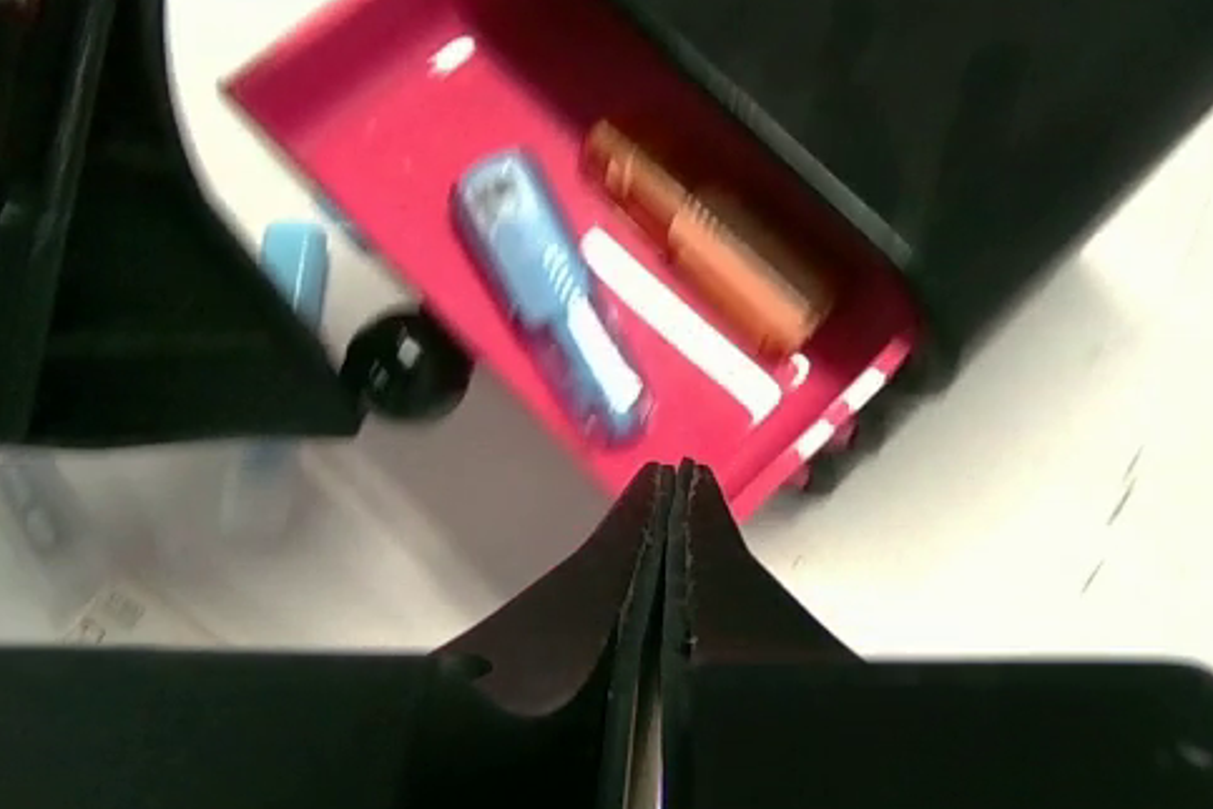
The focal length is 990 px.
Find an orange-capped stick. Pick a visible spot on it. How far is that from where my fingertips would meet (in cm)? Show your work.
Where the fingertips would meet: pixel (677, 489), depth ≈ 14.9 cm
Orange-capped stick: pixel (744, 270), depth ≈ 26.1 cm
Ahead = object depth - fingertip depth = 26.1 - 14.9 = 11.2 cm
Right of the fingertips ≈ 1.3 cm
Down from the fingertips ≈ -4.5 cm
Distance = √(ahead² + right² + down²) = √(11.2² + 1.3² + (-4.5)²) = 12.1 cm
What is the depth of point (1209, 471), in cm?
42.5
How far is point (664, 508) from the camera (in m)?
0.123
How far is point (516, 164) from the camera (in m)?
0.267
